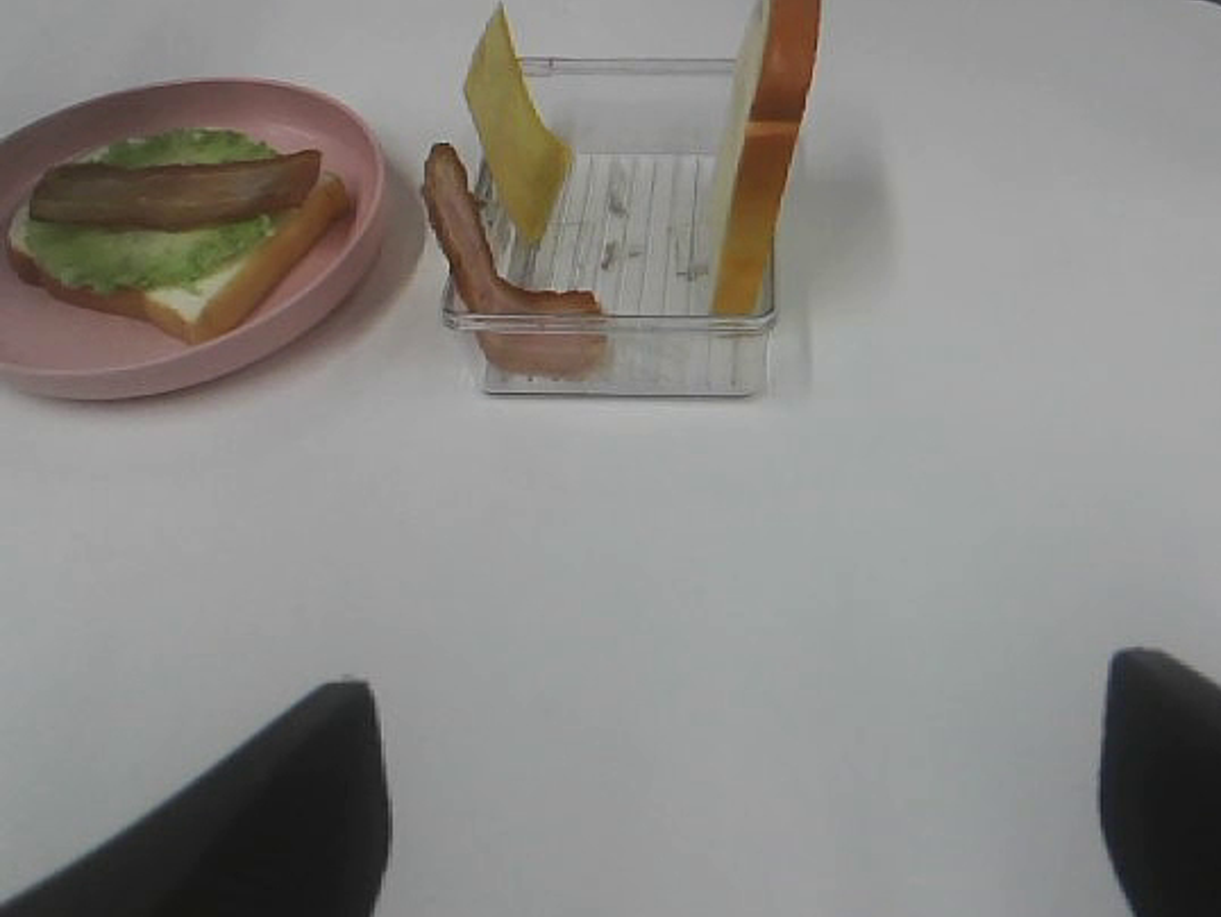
In reality, the sandwich located at (173, 228) is 121 mm wide.
